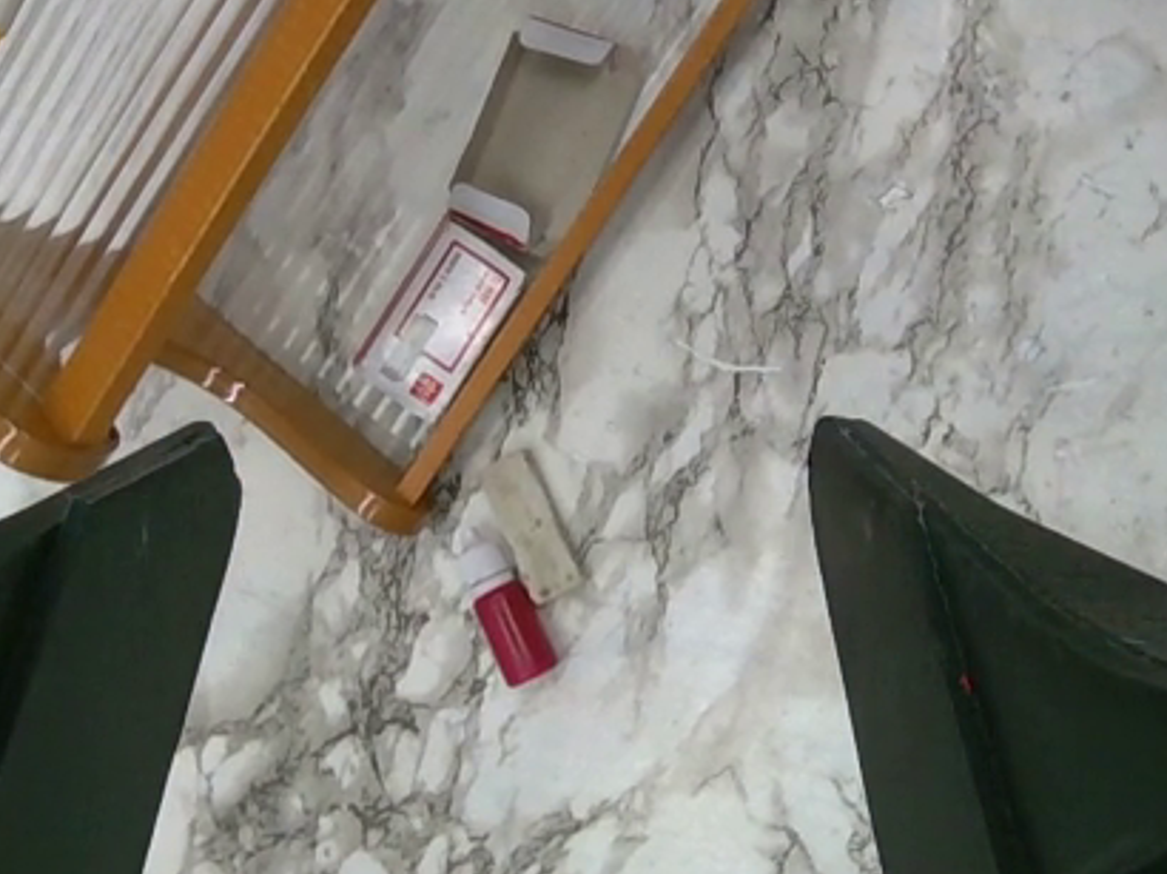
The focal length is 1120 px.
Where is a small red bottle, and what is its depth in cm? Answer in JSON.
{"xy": [502, 602], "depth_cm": 40.0}
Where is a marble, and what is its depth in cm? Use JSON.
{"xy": [1071, 169], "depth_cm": 36.9}
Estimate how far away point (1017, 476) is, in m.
0.365
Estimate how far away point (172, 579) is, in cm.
12.4
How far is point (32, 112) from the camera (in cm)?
49.5
